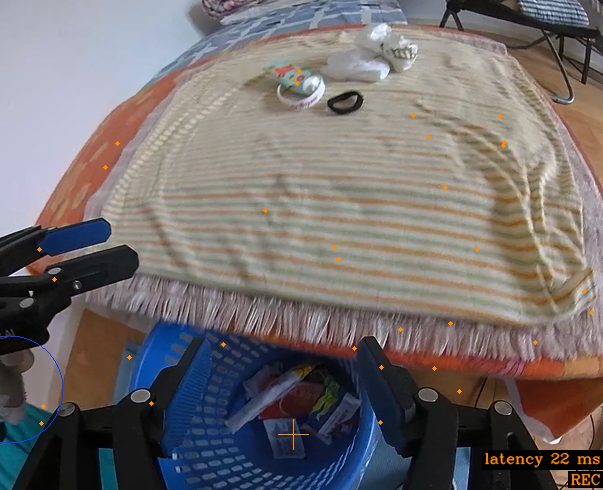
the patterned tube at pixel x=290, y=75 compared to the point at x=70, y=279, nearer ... point at x=70, y=279
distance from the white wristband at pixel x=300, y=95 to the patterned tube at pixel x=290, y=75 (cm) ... 4.3
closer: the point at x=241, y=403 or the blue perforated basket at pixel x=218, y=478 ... blue perforated basket at pixel x=218, y=478
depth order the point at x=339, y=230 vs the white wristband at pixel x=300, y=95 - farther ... white wristband at pixel x=300, y=95
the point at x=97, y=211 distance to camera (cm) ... 31.5
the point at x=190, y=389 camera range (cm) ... 8.0
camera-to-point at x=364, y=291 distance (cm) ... 16.0
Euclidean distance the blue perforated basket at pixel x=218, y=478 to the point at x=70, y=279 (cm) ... 28.1
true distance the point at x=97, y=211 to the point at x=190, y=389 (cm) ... 36.1
